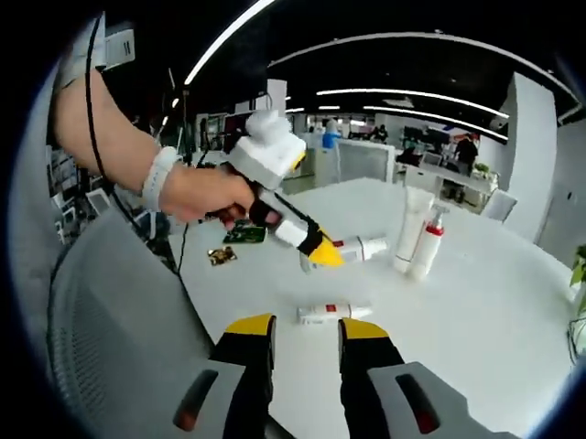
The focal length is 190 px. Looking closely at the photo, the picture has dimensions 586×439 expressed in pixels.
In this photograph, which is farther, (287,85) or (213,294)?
(287,85)

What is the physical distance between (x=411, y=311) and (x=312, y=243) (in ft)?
0.809

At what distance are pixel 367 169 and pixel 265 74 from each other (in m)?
0.961

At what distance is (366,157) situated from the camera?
3.958 feet

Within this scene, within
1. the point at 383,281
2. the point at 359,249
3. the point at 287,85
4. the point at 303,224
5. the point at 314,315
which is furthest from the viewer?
the point at 287,85

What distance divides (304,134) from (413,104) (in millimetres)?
3946

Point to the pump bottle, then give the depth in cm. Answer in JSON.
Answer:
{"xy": [427, 242], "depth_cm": 31.6}

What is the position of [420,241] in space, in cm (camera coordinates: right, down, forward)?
(22.5, 2.4, 33.1)

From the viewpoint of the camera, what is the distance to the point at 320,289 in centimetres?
35.1

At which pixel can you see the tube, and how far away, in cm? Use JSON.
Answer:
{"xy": [412, 229], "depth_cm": 34.0}

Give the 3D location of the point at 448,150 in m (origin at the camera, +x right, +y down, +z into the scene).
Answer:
(3.423, -1.907, 3.433)

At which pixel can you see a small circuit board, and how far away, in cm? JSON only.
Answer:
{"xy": [220, 257], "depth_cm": 42.4}

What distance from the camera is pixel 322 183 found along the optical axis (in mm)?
3180

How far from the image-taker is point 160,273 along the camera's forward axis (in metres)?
0.292

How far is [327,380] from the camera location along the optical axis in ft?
0.640

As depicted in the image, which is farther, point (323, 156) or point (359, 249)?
point (323, 156)

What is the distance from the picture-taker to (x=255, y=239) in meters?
0.495

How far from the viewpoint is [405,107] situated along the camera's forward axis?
14.607ft

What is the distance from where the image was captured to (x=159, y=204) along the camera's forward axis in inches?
6.13

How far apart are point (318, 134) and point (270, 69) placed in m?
2.415
